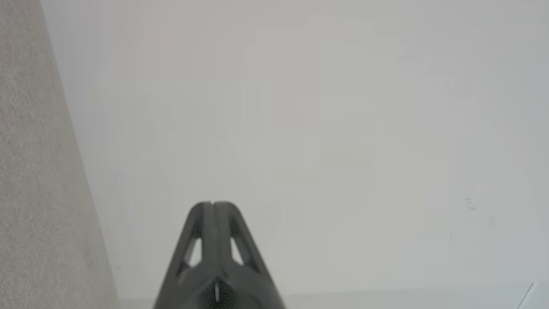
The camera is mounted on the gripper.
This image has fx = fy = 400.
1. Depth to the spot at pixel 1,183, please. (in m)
0.207
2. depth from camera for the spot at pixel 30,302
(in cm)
23.2
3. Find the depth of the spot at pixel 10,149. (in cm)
21.8
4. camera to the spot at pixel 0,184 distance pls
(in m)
0.207
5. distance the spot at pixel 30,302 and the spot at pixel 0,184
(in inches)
3.2
